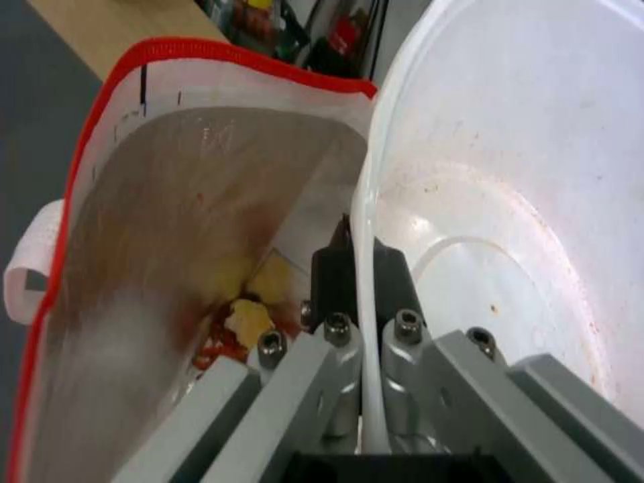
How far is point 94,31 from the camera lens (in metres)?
0.469

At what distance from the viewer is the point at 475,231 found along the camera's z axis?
8.24 inches

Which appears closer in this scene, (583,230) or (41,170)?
(583,230)

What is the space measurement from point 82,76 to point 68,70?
1.5cm

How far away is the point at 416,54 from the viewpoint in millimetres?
131

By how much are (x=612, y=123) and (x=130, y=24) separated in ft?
2.001

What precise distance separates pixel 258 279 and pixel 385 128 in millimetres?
315

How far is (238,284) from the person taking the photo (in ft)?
1.299

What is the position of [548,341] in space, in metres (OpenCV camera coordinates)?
(0.136, 0.046, 0.195)

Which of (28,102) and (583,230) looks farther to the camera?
(28,102)

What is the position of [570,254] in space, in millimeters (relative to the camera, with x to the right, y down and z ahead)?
(160, 7, 209)

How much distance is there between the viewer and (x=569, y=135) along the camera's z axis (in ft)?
0.644

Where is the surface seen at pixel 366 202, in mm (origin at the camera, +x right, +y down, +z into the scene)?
(16, -11, 119)

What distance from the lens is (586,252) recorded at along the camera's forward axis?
203mm

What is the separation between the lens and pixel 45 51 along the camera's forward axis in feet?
1.325

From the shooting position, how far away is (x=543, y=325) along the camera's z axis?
19.8 centimetres

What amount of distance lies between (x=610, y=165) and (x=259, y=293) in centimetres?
35.1

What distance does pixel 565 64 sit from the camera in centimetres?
18.0

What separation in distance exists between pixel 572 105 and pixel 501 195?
2.09 inches

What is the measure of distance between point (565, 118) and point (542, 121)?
0.012m
